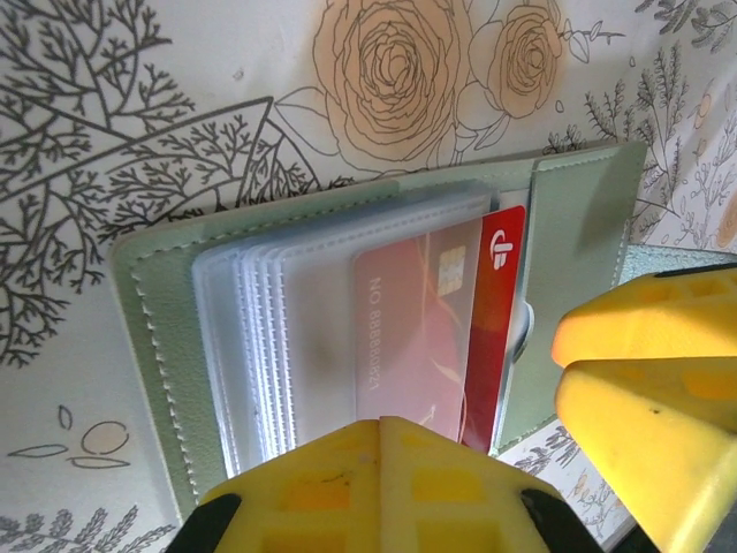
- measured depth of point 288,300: 77mm
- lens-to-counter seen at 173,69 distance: 68mm
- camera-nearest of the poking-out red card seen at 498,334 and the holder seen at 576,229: the poking-out red card
